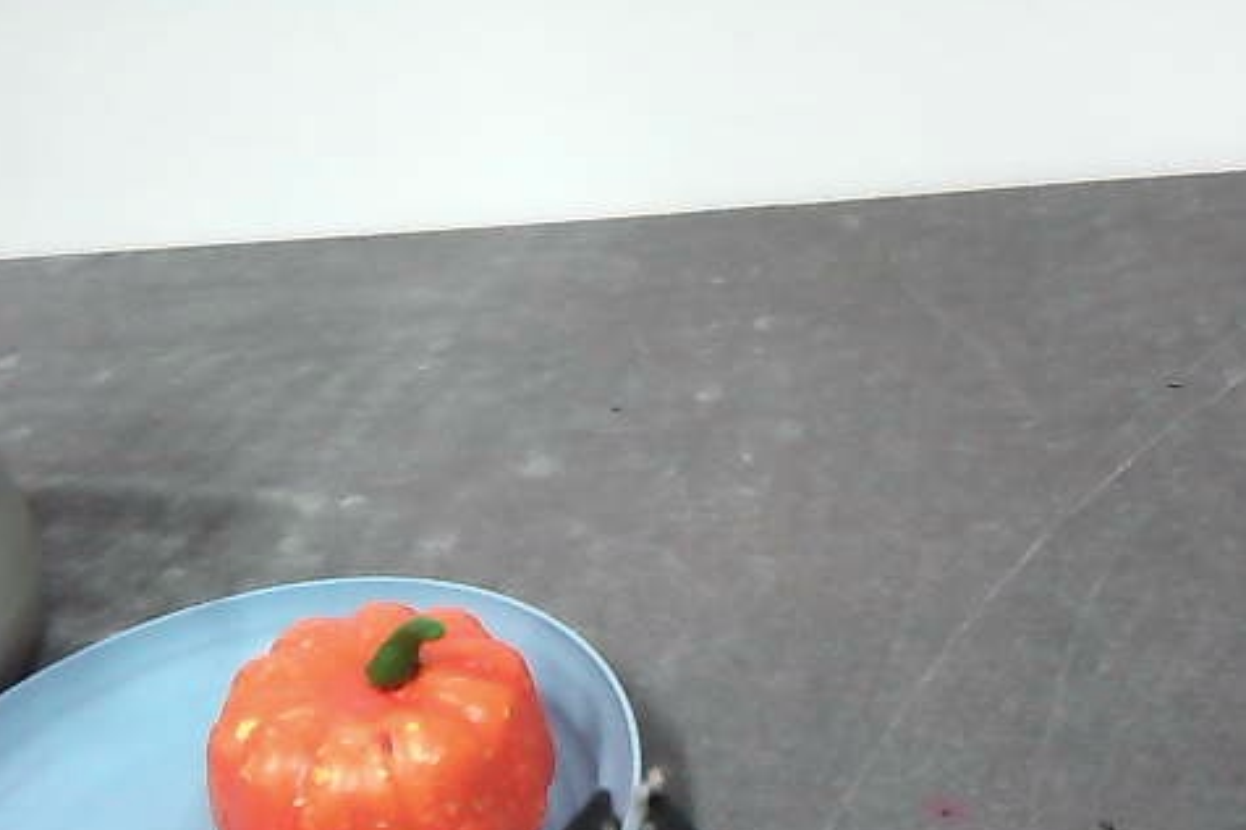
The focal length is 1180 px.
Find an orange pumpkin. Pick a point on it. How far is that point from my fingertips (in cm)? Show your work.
Where the fingertips would meet: at (627, 821), depth ≈ 13.4 cm
Orange pumpkin: at (383, 747), depth ≈ 25.9 cm
Ahead = object depth - fingertip depth = 25.9 - 13.4 = 12.5 cm
Right of the fingertips ≈ -5.4 cm
Down from the fingertips ≈ 0.8 cm
Distance = √(ahead² + right² + down²) = √(12.5² + (-5.4)² + 0.8²) = 13.6 cm
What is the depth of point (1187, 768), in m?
0.300
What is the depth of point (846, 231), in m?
0.686
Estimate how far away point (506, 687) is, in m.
0.278
